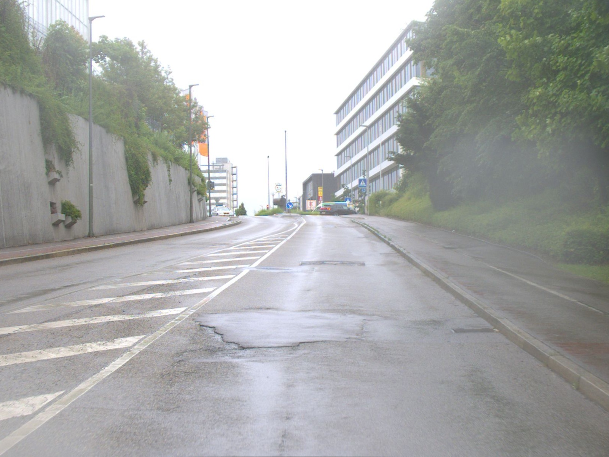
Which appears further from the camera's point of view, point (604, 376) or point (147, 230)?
point (147, 230)

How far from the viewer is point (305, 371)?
11653 mm

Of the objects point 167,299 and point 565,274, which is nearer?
point 167,299

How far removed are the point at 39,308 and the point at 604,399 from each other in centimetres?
986

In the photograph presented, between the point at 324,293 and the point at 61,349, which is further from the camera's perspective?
the point at 324,293

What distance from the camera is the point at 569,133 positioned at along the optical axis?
1198 inches

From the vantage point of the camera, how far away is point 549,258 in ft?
95.5

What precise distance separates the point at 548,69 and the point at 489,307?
1567cm

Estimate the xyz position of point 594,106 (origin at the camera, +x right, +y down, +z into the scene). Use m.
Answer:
(6.66, -2.78, 30.07)

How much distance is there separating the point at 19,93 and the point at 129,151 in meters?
15.1

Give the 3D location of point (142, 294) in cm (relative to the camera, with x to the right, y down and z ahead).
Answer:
(-250, 101, 2007)

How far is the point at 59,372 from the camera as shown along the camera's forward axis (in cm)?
1126

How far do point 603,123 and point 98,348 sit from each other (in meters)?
19.3

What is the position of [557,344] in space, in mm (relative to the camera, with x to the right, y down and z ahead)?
(2485, 1132, 12854)

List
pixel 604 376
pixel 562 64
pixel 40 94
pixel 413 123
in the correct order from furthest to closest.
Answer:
pixel 413 123 → pixel 40 94 → pixel 562 64 → pixel 604 376

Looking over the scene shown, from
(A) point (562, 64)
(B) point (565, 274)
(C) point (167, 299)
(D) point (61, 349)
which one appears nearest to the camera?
(D) point (61, 349)

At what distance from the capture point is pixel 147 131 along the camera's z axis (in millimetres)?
58745

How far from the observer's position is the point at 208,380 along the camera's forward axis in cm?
1093

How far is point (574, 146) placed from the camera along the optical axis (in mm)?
31006

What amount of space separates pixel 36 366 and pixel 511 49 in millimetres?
25832

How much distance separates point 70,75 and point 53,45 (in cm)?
218

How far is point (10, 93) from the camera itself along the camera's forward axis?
128 feet

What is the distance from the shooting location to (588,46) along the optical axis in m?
31.6
